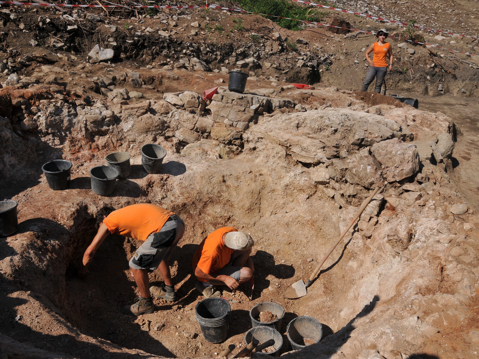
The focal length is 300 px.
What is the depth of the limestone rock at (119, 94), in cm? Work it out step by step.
Edges: (108, 94), (128, 94)
Actual size ≈ 36.5 cm
Apparent size = 128 − 108 = 20 px
Distance from the camera = focal length × actual size / apparent size = 300 × 36.5 / 20 = 547.5 cm
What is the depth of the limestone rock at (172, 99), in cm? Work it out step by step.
Edges: (164, 94), (183, 105)
Actual size ≈ 41.0 cm
Apparent size = √((183 − 164)² + (105 − 94)²) = 22 px
Distance from the camera = focal length × actual size / apparent size = 300 × 41.0 / 22 = 559.1 cm
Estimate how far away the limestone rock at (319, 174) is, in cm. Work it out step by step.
Edges: (310, 175), (329, 175)
Actual size ≈ 30.9 cm
Apparent size = 329 − 310 = 19 px
Distance from the camera = focal length × actual size / apparent size = 300 × 30.9 / 19 = 487.9 cm
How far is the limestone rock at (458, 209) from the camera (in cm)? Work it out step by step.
Edges: (450, 209), (467, 209)
Actual size ≈ 20.8 cm
Apparent size = 467 − 450 = 17 px
Distance from the camera = focal length × actual size / apparent size = 300 × 20.8 / 17 = 367.1 cm
